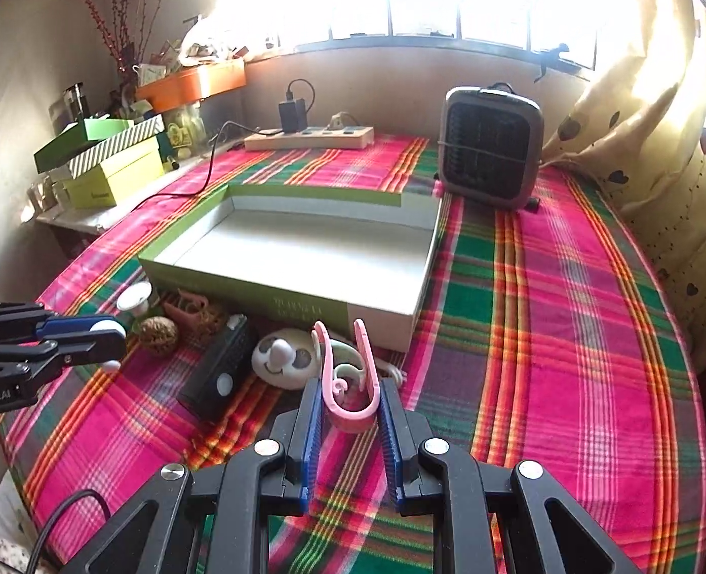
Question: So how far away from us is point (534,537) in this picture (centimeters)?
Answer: 3.9

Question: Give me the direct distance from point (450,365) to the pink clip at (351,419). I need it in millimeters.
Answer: 99

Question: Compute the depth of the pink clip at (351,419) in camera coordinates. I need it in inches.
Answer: 4.0

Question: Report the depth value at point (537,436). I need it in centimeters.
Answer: 13.8

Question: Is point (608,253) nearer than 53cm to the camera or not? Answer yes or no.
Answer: yes

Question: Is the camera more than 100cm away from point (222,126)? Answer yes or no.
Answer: no

